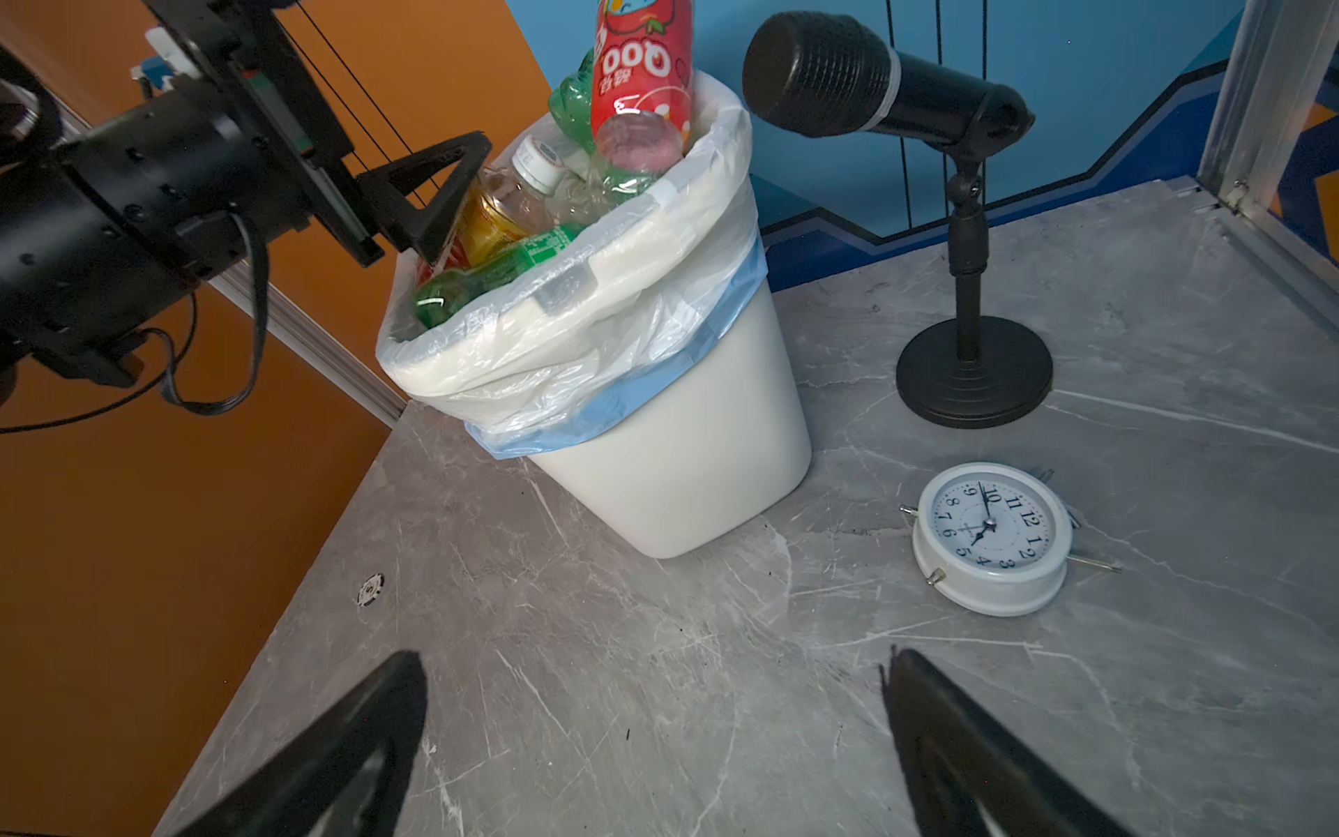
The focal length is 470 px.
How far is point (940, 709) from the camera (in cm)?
7.6
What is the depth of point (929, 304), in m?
0.49
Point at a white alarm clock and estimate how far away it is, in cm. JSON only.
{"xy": [992, 536], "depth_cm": 30.4}
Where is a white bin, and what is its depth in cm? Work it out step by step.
Location: (704, 457)
Endpoints: (601, 518), (792, 375)
Size in pixels = √((792 - 601)² + (518 - 375)²) = 239 px
True size ≈ 17.5 cm
Depth = focal length · true size / size in pixels = 470 · 17.5 / 239 = 34.4 cm
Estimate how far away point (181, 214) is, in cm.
18.2
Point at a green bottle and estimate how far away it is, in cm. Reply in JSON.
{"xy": [448, 291], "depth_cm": 29.4}
